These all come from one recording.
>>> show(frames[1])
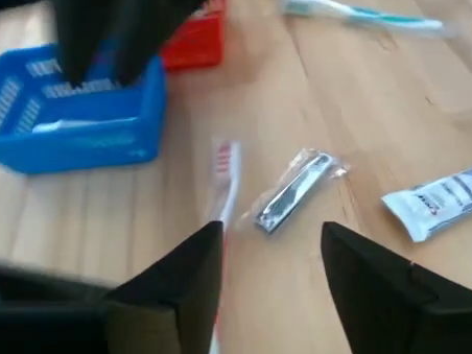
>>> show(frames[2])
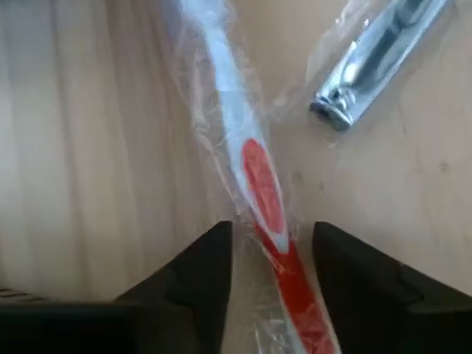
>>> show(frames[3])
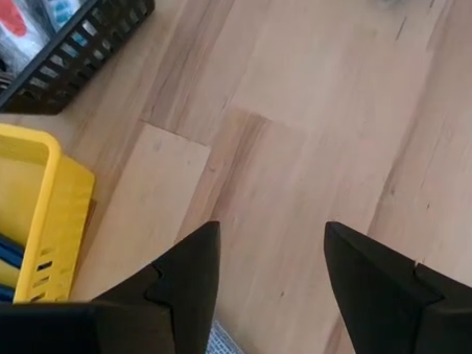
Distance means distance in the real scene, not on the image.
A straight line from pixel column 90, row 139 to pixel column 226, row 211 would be 3.5 inches long.
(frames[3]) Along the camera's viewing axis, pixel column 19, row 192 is 7.6 inches out.
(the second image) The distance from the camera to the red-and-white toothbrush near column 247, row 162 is 4.5 inches.
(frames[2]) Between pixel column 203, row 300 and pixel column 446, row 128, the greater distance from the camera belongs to pixel column 446, row 128.
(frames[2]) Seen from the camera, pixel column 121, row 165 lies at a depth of 4.9 inches.
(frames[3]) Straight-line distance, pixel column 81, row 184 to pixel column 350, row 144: 5.5 inches.
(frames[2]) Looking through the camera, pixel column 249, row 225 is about 4.4 inches away.
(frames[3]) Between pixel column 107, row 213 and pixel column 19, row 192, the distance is 2.1 inches.
